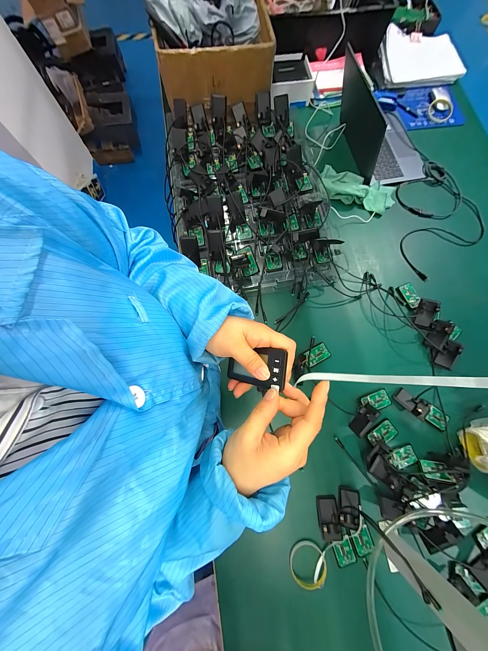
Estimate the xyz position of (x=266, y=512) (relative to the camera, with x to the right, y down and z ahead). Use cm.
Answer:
(2.2, 18.1, 21.9)

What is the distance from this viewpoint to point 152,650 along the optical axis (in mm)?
531

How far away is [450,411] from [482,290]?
40.6 centimetres

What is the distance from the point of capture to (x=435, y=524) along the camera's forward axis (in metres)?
0.527

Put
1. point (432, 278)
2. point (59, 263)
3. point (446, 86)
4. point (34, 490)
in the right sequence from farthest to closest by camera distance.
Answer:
point (446, 86) > point (432, 278) > point (59, 263) > point (34, 490)

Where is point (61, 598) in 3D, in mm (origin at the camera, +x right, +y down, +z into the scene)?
(-120, 178, 148)

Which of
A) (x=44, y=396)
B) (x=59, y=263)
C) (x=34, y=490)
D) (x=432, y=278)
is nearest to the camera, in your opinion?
(x=34, y=490)

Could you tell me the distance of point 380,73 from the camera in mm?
962

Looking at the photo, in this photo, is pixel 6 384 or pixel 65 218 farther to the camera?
pixel 65 218

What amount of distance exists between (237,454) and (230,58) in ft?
3.299

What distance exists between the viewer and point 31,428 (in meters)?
0.156

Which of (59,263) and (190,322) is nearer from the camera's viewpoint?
(59,263)

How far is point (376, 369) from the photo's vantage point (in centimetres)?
62.2

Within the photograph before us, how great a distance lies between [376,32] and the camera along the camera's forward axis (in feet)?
2.753

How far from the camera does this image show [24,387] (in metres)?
0.154

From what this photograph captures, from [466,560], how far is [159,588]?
717mm

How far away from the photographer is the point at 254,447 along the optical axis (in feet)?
0.733

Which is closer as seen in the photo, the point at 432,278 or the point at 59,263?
the point at 59,263

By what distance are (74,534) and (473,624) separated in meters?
0.605

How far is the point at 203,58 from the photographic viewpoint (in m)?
0.644

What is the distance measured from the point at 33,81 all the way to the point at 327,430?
189.7cm

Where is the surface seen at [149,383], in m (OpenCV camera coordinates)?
(-0.091, 0.056, 0.219)

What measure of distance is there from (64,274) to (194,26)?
0.967 metres
